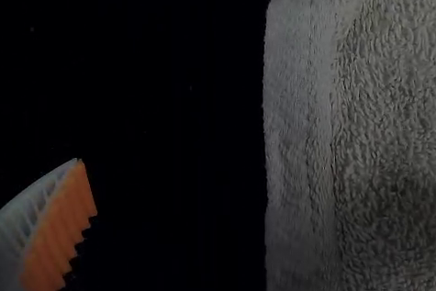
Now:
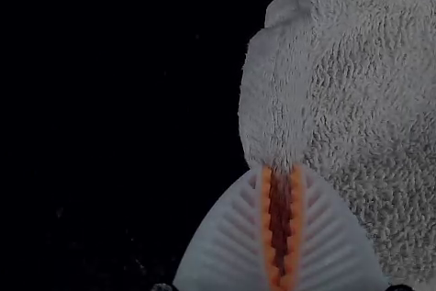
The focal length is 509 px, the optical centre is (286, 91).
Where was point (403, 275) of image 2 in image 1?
out of view
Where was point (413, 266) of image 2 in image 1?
out of view
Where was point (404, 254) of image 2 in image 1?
out of view
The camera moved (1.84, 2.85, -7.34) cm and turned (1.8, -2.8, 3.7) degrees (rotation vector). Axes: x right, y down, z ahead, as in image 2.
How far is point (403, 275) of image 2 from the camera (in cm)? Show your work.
Match in image 1: out of view, so can't triangulate
Estimated depth ~ 14.8 cm
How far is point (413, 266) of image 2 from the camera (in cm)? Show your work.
Match in image 1: out of view, so can't triangulate
Estimated depth ~ 14.9 cm
